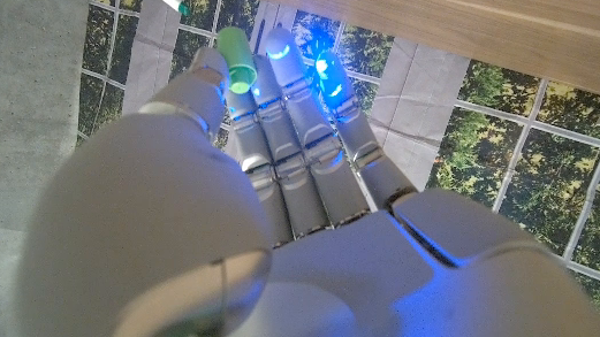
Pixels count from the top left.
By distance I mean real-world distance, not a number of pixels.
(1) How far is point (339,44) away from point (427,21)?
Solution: 19.3 centimeters.
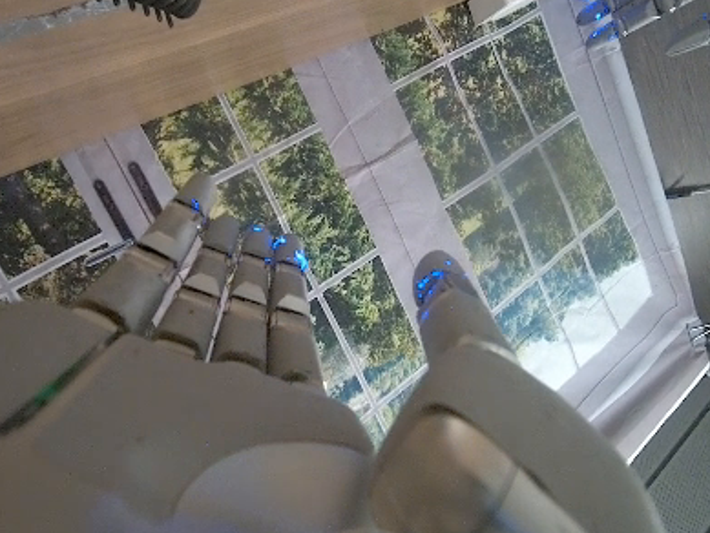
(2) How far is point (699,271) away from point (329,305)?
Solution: 195.2 centimeters.
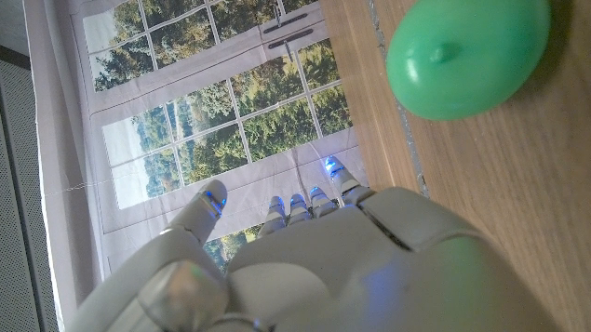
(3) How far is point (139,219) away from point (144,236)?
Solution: 4.7 centimeters.
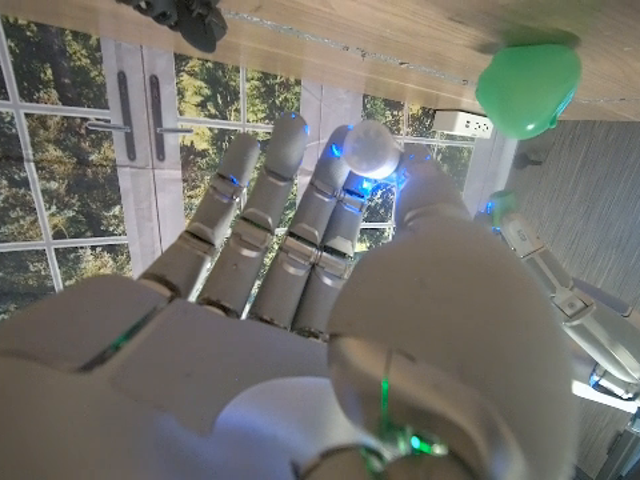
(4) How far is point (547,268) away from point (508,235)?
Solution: 3.1 centimeters.
